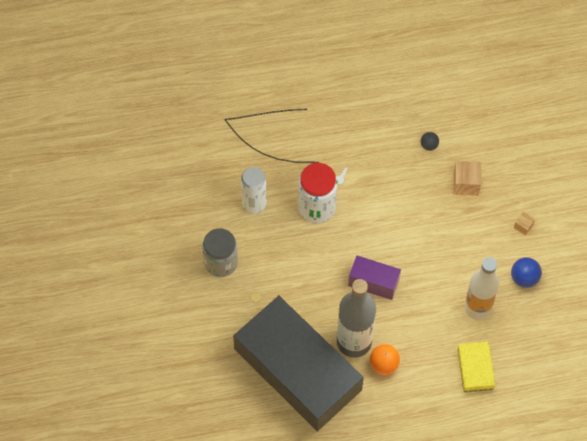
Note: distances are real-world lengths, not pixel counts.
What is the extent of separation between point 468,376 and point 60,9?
1.294 metres

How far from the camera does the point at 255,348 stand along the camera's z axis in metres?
3.549

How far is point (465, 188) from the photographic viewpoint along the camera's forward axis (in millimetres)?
3765

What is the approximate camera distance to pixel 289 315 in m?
3.581

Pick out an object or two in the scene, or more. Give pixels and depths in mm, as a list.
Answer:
- cube (524, 223): 3730 mm
- jar (317, 193): 3631 mm

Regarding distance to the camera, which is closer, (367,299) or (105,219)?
(367,299)

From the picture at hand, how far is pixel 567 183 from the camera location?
3.808 meters

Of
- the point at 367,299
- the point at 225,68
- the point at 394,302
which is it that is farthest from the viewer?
the point at 225,68

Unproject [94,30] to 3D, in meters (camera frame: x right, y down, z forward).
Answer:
(-0.463, -0.441, 3.970)

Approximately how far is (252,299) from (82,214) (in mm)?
430

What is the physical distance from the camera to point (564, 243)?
147.46 inches

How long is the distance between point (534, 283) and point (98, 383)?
3.131ft

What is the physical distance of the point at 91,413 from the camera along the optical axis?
11.725 ft

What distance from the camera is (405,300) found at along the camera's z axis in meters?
3.686

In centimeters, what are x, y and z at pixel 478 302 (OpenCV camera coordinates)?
(38.9, 17.3, 358.5)

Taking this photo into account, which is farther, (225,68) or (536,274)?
(225,68)

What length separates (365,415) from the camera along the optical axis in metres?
3.575

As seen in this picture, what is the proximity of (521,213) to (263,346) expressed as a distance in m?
0.655
